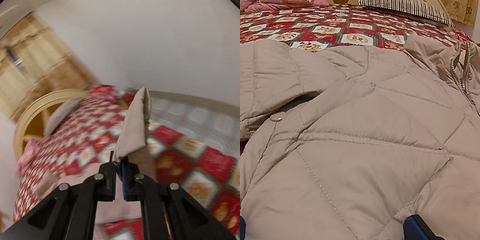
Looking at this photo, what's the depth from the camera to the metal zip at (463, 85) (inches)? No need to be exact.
The scene depth at the metal zip at (463, 85) is 12 in.

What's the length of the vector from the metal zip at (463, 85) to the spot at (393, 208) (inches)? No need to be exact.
The actual distance between the metal zip at (463, 85) and the spot at (393, 208) is close to 11 in.

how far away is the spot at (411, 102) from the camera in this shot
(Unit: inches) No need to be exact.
The range from the camera to the spot at (411, 102) is 8 in.

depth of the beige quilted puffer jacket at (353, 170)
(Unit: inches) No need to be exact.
The photo places the beige quilted puffer jacket at (353, 170) at a depth of 4 in.

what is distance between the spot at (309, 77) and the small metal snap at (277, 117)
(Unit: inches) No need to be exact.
The segment joining the spot at (309, 77) and the small metal snap at (277, 117) has a length of 2 in.

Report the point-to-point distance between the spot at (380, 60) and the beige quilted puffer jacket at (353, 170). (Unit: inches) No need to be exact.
From the spot at (380, 60) to the beige quilted puffer jacket at (353, 170) it is 8 in.

